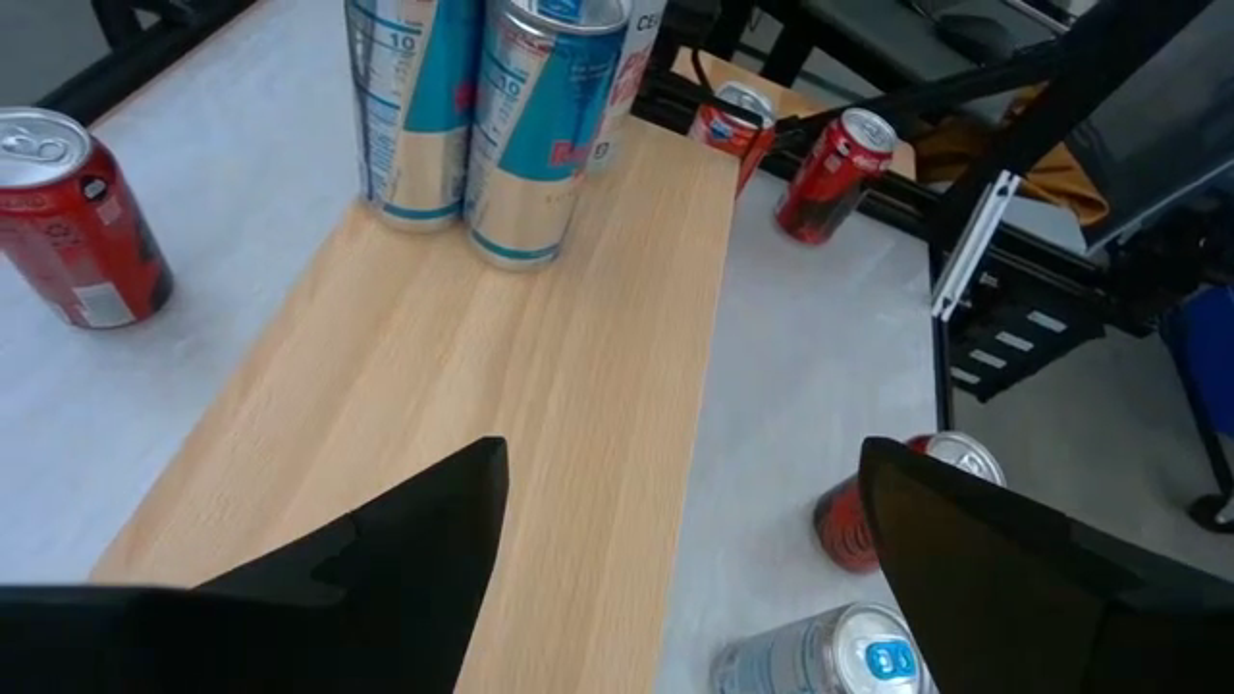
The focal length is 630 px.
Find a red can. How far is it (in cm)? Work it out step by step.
Pixel: (855, 147)
Endpoints: (787, 232), (879, 119)
Apparent size = √((879 - 787)² + (232 - 119)²) = 146 px
True size ≈ 12.6 cm
Distance from the camera = focal length × true size / apparent size = 630 × 12.6 / 146 = 54.4 cm
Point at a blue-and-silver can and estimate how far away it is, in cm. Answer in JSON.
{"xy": [546, 56], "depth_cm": 21.8}
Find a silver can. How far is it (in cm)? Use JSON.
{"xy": [845, 652], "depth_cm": 27.5}
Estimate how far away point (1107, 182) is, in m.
1.049
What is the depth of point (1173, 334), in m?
2.092
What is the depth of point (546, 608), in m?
0.234
